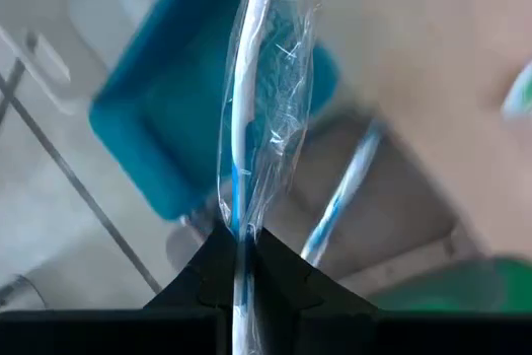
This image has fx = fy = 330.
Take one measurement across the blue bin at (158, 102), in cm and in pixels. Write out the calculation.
Physical size ~ 10.8 cm
Edges: (97, 96), (220, 112)
Apparent size = sqrt((220 - 97)**2 + (112 - 96)**2) = 124 px
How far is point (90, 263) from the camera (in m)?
2.150
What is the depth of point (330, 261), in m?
0.300
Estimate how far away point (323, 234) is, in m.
0.283
